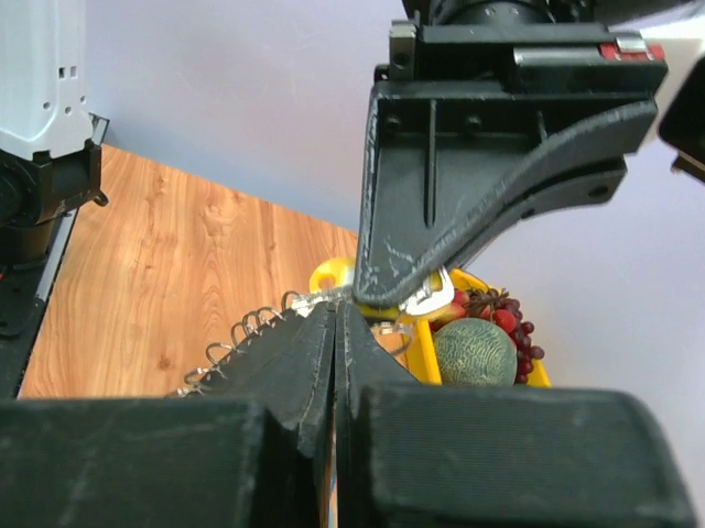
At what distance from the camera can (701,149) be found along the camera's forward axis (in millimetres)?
189

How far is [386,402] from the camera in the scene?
35 mm

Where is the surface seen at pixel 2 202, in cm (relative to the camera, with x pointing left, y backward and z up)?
(28.1, -36.5, 4.9)

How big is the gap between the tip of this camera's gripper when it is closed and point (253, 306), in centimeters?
46.4

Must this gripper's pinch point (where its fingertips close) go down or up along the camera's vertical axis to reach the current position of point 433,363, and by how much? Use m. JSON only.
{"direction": "down", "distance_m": 0.111}

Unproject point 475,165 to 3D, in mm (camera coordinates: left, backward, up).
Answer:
(-45, -175, 36)

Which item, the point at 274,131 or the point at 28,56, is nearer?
the point at 28,56

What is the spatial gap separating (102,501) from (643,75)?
19.2 centimetres

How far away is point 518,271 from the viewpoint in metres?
0.92

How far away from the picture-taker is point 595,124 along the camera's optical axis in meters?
0.16

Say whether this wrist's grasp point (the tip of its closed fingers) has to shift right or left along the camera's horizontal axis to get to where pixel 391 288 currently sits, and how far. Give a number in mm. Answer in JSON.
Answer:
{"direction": "right", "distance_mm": 24}

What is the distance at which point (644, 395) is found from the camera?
0.68m

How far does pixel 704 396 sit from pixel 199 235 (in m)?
0.69

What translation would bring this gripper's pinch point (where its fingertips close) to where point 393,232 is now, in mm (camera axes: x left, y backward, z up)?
(-25, -13, 28)

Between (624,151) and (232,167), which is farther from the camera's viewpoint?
(232,167)

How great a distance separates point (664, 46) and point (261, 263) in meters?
0.55

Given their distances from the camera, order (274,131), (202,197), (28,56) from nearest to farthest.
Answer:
1. (28,56)
2. (202,197)
3. (274,131)

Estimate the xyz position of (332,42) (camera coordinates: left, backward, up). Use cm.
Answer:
(3.0, -67.8, 32.1)

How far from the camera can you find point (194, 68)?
0.66 meters

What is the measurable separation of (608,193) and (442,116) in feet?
0.26

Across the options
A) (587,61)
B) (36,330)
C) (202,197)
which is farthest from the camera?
(202,197)

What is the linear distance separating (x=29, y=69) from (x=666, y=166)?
0.82 m

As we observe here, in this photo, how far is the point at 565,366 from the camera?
781 millimetres

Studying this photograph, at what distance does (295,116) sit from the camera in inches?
29.23

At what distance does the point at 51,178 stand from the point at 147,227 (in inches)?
8.78

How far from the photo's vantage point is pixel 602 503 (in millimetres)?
30
